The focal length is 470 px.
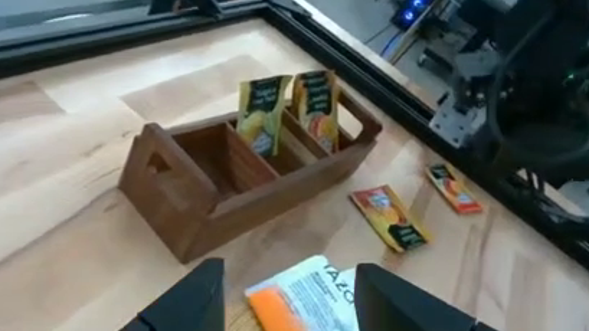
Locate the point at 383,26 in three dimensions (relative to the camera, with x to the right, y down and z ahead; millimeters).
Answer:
(725, -1139, 4017)

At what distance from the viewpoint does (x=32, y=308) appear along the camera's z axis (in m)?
0.235

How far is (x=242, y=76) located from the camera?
1.753 feet

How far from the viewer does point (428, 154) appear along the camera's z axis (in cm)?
63.4

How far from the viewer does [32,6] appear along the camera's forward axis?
1.953m

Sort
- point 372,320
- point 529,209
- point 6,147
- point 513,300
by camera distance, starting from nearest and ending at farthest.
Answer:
point 372,320 → point 6,147 → point 513,300 → point 529,209

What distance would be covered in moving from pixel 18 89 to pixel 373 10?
13.616 feet

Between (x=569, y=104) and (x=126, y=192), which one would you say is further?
(x=569, y=104)

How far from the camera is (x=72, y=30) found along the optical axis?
40.8 centimetres

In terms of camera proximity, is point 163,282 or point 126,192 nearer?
point 163,282

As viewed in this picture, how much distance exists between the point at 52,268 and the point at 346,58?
549mm

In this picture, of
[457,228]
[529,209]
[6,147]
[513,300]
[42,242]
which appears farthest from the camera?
[529,209]

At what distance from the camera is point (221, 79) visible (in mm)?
506

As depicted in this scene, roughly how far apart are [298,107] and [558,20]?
20.7 centimetres

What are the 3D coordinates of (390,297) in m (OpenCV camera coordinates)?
(0.018, 0.024, 0.086)

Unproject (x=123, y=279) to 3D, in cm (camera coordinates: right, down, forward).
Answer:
(-10.6, 7.1, 27.6)

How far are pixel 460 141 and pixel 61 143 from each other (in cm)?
50.8

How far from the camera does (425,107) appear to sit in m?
0.693

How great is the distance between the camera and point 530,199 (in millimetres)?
631

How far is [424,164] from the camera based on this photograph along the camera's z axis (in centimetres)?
60.5

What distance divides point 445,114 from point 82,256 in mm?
561

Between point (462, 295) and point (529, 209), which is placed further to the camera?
point (529, 209)

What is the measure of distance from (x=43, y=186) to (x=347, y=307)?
223mm
